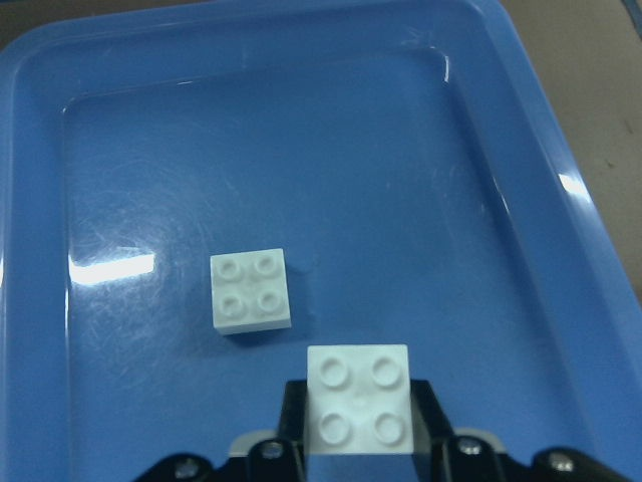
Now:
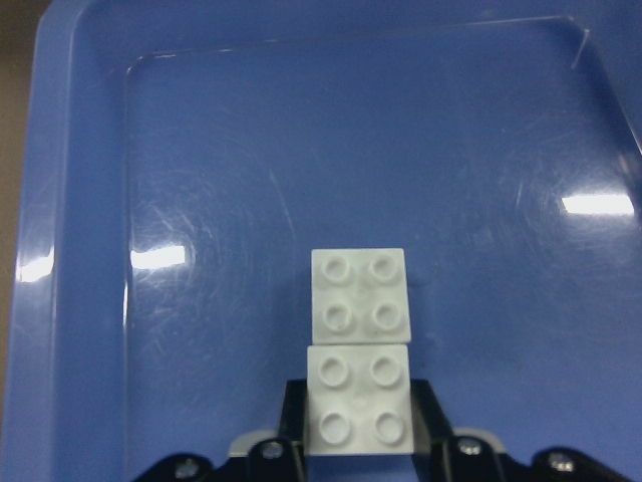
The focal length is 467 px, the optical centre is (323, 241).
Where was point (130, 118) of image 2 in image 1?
[67, 149]
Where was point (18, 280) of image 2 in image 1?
out of view
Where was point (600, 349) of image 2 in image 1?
[445, 315]
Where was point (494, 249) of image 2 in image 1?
[364, 241]
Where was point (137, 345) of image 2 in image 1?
[77, 334]
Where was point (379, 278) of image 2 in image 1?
[263, 273]
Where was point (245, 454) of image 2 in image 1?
on the gripper
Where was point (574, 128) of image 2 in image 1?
[433, 139]
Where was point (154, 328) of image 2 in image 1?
[90, 319]
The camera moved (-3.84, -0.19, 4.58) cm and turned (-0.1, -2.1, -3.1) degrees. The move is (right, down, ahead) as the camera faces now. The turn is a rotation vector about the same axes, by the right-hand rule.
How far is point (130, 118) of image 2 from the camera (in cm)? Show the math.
Match in image 1: (67, 149)
Lens distortion: small
With the camera's turn undone = (67, 149) rotated by (0.1, 2.1, 3.1) degrees = (94, 137)
Disparity in x = 94 - 130 = -36 px
Pixels from centre = 94 - 323 = -229 px
Depth = (focal length * move right - pixels from centre * move ahead) / disparity = (467 * (-3.84) - (-229) * 4.58) / (-36) = (-1793.28 - (-1048.82)) / (-36) = -744.46 / (-36) = 20.7 cm
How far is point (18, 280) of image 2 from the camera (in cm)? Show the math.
Match in image 1: out of view, so can't triangulate
Depth by eye: about 14.6 cm
